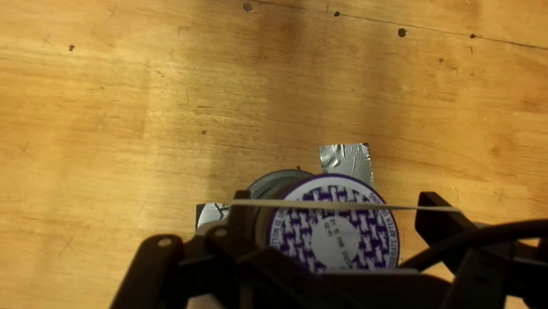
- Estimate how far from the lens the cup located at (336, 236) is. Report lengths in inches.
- 5.6 inches.
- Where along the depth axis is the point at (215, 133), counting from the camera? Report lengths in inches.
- 11.2 inches.
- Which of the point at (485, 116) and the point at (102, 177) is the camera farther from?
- The point at (485, 116).
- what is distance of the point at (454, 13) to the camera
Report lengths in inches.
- 12.9 inches.
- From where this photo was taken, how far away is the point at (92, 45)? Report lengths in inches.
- 11.3 inches.
